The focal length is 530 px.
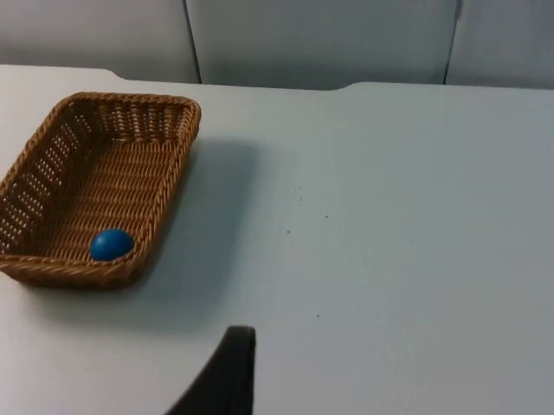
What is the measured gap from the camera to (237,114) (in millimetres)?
773

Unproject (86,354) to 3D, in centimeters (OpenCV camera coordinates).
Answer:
(-17.8, 12.4, 49.9)

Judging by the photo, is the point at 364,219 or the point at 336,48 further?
the point at 336,48

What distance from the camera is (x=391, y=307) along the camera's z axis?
0.518 metres

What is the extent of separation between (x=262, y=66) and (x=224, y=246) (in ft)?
1.315

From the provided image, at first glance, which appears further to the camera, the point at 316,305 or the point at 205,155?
the point at 205,155

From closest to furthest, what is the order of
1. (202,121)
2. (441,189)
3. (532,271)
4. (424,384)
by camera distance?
1. (424,384)
2. (532,271)
3. (441,189)
4. (202,121)

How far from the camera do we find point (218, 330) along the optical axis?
0.509m

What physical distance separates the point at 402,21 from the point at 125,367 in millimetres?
600

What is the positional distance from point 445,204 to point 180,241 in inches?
12.16

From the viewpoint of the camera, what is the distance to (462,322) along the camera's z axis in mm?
502

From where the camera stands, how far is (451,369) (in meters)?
0.467

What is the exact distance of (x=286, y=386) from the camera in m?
0.464

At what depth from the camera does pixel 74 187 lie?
0.663 metres

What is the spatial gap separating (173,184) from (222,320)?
17.4 cm

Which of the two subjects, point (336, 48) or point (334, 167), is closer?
point (334, 167)

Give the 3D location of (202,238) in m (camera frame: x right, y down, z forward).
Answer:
(-0.083, 0.018, 0.598)

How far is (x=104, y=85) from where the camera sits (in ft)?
2.781

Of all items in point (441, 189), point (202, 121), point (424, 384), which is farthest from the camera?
point (202, 121)

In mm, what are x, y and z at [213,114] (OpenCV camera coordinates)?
(-92, -159, 776)

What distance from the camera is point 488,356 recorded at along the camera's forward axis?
47.5 centimetres

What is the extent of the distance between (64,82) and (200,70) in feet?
0.717

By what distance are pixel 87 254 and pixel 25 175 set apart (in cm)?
12.9
